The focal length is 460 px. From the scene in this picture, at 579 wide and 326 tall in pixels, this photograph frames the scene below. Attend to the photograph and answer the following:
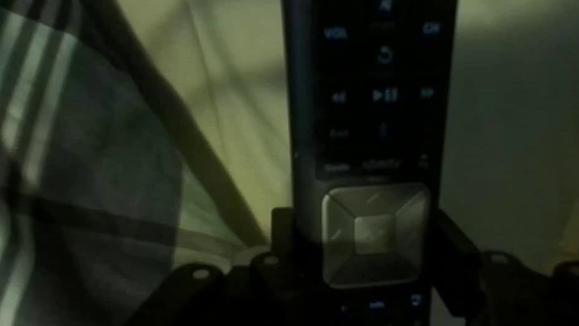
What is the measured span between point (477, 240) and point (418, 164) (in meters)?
0.148

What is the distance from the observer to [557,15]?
0.822 feet

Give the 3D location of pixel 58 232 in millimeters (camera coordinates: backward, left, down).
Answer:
(-177, 91, 27)

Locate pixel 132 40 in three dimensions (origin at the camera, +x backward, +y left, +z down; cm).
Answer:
(-26.2, 9.0, -7.0)

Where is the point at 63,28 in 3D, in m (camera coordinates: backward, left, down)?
(-0.200, 0.100, -0.059)

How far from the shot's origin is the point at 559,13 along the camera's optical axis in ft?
0.822

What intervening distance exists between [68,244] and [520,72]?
240 millimetres

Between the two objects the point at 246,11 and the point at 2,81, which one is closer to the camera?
the point at 2,81

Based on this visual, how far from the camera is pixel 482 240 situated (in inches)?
10.64

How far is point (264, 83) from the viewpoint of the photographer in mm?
255

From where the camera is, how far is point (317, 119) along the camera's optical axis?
13.5 centimetres

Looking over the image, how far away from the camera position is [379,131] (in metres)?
0.140

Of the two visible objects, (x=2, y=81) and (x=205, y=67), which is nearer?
(x=2, y=81)

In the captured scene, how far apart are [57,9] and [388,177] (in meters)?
0.163

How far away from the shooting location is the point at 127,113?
0.208 m

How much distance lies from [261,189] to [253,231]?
0.088 feet

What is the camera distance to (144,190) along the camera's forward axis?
202 millimetres

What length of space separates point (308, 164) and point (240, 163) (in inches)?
5.29

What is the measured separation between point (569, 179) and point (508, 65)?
0.293ft

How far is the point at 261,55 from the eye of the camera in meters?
0.253

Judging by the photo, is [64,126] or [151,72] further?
[151,72]
